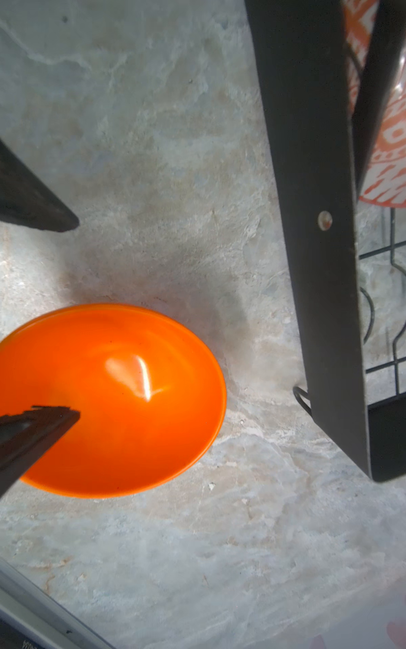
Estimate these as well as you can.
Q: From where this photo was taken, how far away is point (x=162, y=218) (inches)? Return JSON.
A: {"estimate_in": 5.7}
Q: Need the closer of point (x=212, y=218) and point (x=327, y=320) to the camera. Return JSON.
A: {"estimate": "point (x=327, y=320)"}
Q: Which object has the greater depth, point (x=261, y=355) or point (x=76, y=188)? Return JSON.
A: {"estimate": "point (x=261, y=355)"}
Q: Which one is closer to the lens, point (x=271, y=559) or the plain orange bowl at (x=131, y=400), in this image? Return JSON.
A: {"estimate": "plain orange bowl at (x=131, y=400)"}
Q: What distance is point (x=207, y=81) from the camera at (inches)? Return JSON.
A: {"estimate_in": 5.1}
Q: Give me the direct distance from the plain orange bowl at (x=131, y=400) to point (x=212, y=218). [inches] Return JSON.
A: {"estimate_in": 5.1}
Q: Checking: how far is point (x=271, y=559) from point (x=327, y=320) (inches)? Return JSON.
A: {"estimate_in": 12.5}
